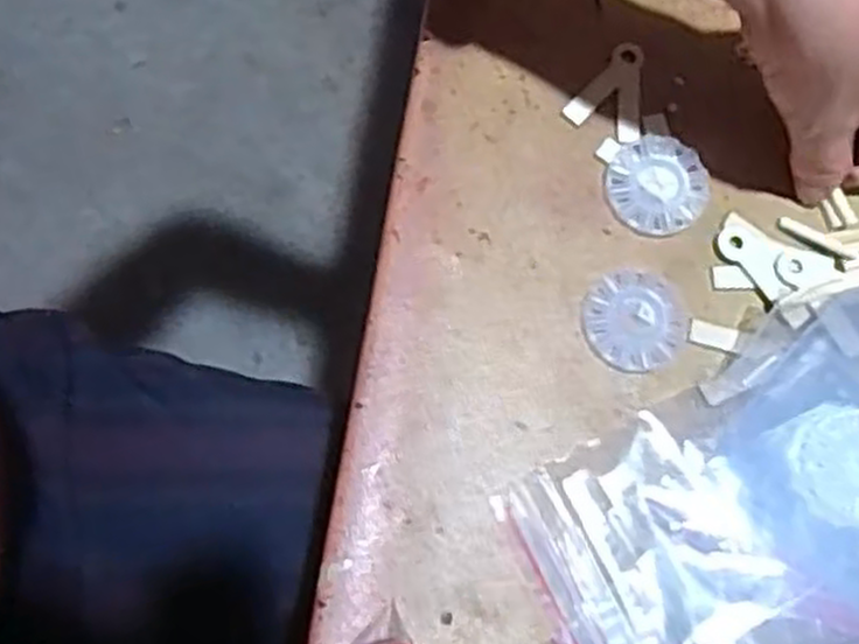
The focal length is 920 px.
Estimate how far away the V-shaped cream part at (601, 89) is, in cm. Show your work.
Endpoints: (623, 43), (623, 143)
Actual size ≈ 4.1 cm
Apparent size = 143 - 43 = 100 px
Distance from the camera = focal length · actual size / apparent size = 920 · 4.1 / 100 = 37.7 cm
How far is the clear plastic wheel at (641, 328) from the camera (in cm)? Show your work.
Endpoints: (579, 323), (689, 323)
Actual size ≈ 4.2 cm
Apparent size = 689 - 579 = 110 px
Distance from the camera = focal length · actual size / apparent size = 920 · 4.2 / 110 = 35.1 cm
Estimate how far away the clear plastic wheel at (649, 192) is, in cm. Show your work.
Endpoints: (602, 185), (709, 186)
Actual size ≈ 4.3 cm
Apparent size = √((709 - 602)² + (186 - 185)²) = 107 px
Distance from the camera = focal length · actual size / apparent size = 920 · 4.3 / 107 = 37.0 cm
